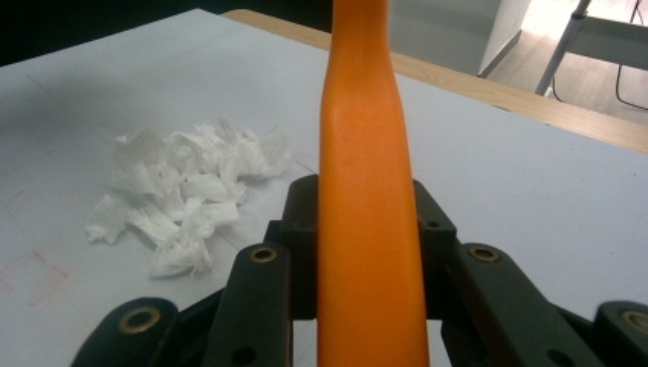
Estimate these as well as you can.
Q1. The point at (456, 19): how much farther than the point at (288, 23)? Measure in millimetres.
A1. 922 mm

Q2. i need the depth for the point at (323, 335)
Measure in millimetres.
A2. 69 mm

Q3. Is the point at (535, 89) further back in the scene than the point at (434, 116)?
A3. yep

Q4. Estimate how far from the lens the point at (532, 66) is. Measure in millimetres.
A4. 1797 mm

